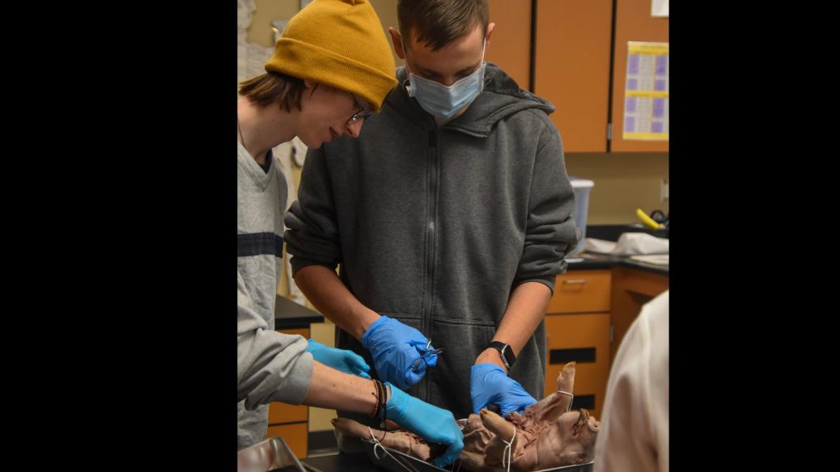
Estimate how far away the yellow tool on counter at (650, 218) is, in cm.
459.4
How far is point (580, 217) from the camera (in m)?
4.270
